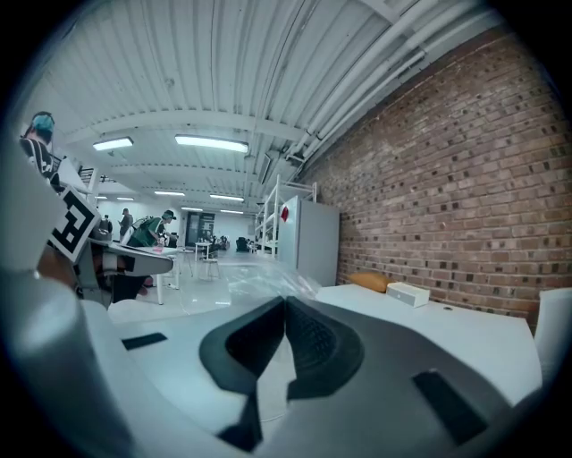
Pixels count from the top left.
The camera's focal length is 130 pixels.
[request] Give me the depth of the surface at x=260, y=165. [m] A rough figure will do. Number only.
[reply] 3.2
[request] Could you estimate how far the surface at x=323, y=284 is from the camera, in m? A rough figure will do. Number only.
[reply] 1.3
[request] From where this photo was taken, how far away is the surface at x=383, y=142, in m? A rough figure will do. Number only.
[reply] 1.0
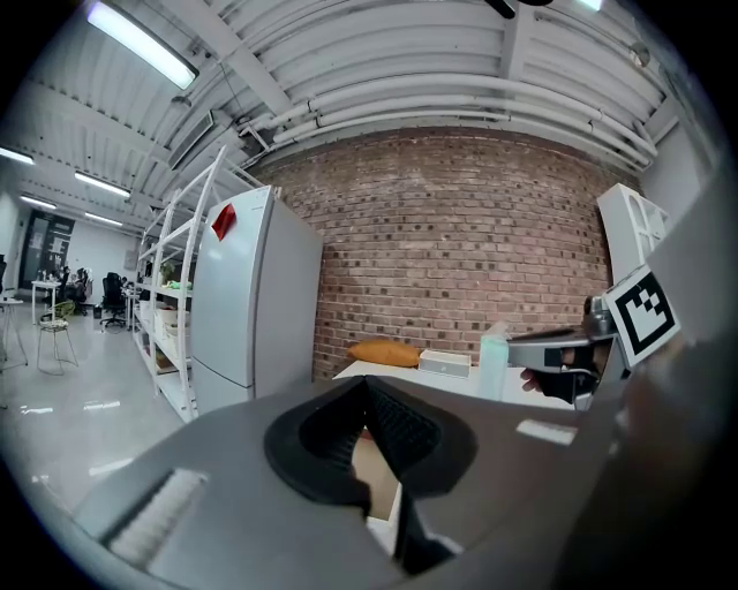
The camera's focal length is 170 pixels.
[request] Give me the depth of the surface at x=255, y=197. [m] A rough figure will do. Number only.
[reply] 0.6
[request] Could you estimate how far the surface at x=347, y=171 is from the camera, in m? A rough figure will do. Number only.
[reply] 1.3
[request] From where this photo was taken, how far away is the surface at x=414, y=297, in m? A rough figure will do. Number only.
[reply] 1.0
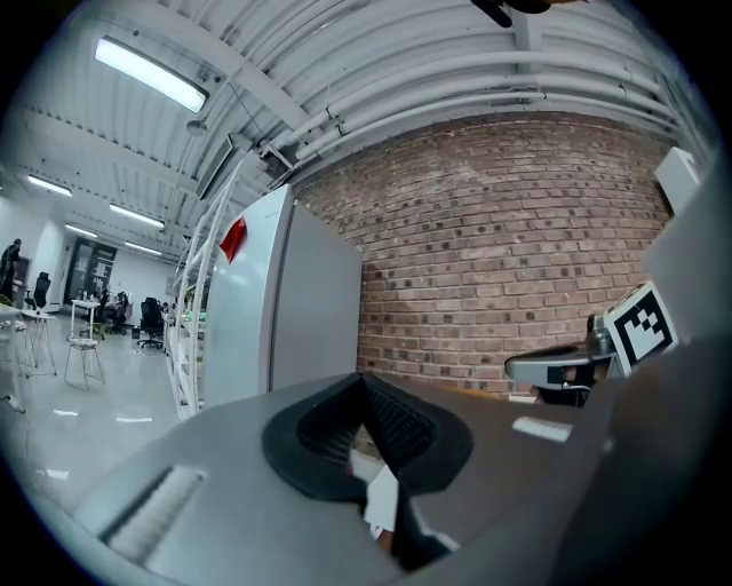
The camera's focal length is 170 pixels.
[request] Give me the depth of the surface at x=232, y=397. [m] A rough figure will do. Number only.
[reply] 0.4
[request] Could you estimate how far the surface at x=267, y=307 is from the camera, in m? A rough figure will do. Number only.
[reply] 0.4
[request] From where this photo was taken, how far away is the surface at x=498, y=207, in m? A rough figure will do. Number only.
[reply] 0.7
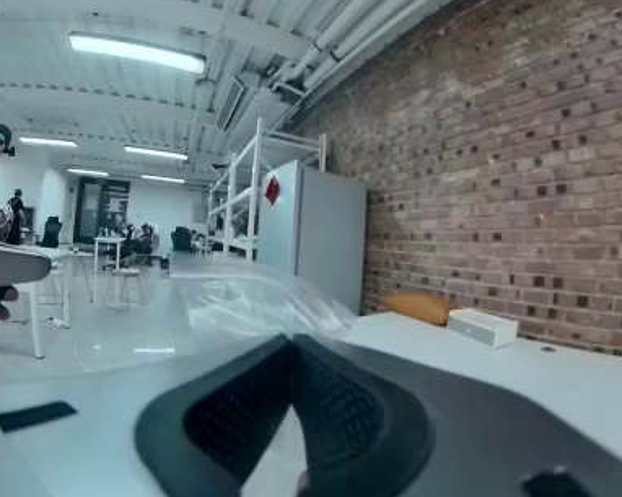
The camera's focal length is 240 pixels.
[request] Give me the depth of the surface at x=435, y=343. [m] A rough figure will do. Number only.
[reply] 0.9
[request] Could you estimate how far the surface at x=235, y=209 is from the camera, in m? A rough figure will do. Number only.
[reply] 2.8
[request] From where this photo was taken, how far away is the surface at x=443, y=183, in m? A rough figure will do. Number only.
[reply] 1.2
